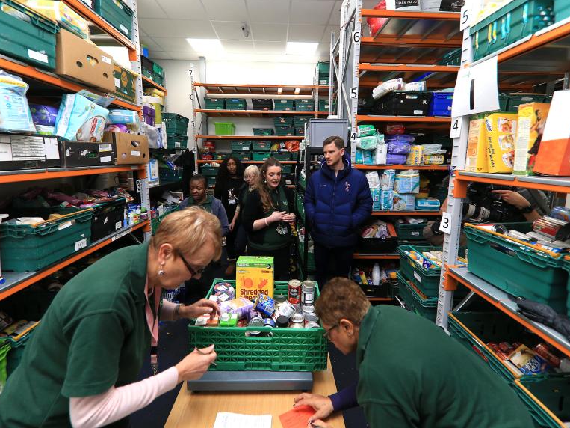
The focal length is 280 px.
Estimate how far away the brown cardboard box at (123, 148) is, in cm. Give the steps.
Opposite edges: (103, 141), (148, 141)
True size ≈ 38.9 cm
Apparent size = 148 − 103 = 45 px
Depth = focal length × true size ÷ apparent size = 280 × 38.9 ÷ 45 = 242.0 cm
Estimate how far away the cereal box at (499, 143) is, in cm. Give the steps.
Opposite edges: (501, 112), (501, 173)
True size ≈ 30.8 cm
Apparent size = 173 − 112 = 61 px
Depth = focal length × true size ÷ apparent size = 280 × 30.8 ÷ 61 = 141.4 cm
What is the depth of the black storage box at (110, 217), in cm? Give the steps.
Opposite edges: (124, 198), (92, 241)
True size ≈ 42.2 cm
Apparent size = √((124 − 92)² + (241 − 198)²) = 54 px
Depth = focal length × true size ÷ apparent size = 280 × 42.2 ÷ 54 = 218.8 cm
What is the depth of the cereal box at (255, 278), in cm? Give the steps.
Opposite edges: (251, 256), (251, 300)
True size ≈ 23.9 cm
Apparent size = 300 − 256 = 44 px
Depth = focal length × true size ÷ apparent size = 280 × 23.9 ÷ 44 = 152.1 cm
